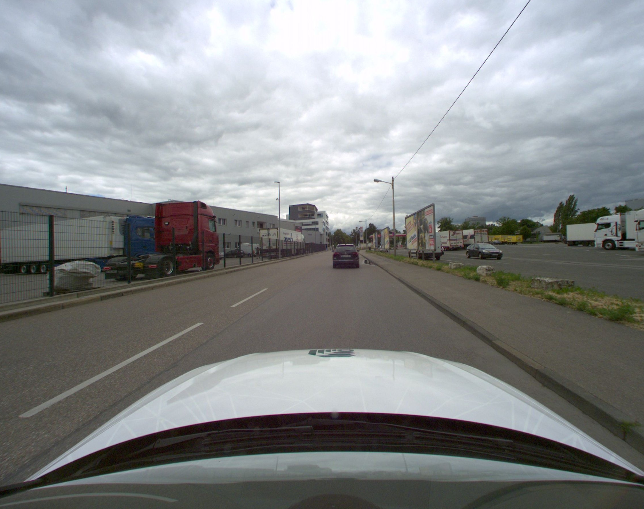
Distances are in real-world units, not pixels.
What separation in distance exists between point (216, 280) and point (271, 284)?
312cm

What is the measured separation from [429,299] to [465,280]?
3073mm

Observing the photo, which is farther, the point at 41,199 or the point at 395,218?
the point at 41,199

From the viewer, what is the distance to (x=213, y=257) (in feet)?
52.8

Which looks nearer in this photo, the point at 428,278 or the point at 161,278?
the point at 428,278

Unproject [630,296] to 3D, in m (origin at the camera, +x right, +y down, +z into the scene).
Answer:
(7.51, 1.00, 6.64)

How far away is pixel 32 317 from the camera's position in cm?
627

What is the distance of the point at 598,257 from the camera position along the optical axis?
21.5m

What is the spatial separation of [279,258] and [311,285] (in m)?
20.1

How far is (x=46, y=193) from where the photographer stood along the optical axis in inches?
1420

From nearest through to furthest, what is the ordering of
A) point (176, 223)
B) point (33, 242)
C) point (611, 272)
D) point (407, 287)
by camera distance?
point (407, 287) < point (611, 272) < point (176, 223) < point (33, 242)

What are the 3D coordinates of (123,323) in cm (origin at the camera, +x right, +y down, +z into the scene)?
(-397, 136, 569)

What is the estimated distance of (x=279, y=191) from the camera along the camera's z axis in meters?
33.2

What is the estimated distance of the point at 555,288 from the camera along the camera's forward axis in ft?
21.5

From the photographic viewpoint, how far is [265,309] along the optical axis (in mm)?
6803

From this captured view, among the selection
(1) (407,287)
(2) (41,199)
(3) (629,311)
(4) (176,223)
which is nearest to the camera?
(3) (629,311)

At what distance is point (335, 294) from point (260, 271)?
965 centimetres

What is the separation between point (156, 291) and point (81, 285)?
6.47ft

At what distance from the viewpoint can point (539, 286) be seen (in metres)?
7.28

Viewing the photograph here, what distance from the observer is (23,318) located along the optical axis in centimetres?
611

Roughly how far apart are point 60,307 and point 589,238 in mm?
66284

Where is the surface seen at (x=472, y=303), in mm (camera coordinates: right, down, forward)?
(3449, 1095, 6321)

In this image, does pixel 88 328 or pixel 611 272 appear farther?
pixel 611 272
